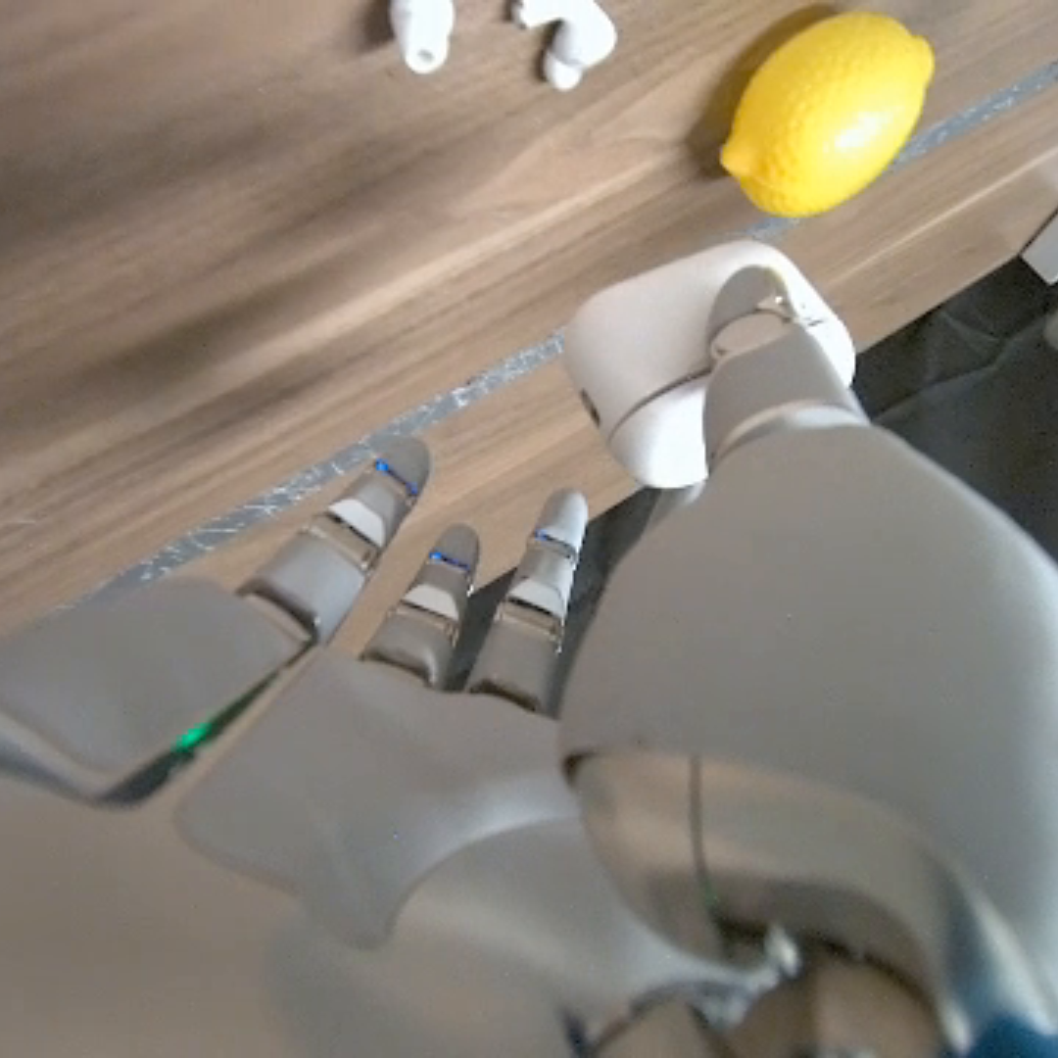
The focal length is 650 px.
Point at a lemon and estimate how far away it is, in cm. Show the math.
Pixel: (830, 101)
Endpoints: (773, 55), (885, 167)
Size in the image = sqrt((885 - 773)^2 + (167 - 55)^2) = 158 px
True size ≈ 5.7 cm
Depth = focal length * true size / size in the image = 650 * 5.7 / 158 = 23.4 cm
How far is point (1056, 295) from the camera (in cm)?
75.3
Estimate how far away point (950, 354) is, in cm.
70.3
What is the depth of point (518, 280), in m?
0.273
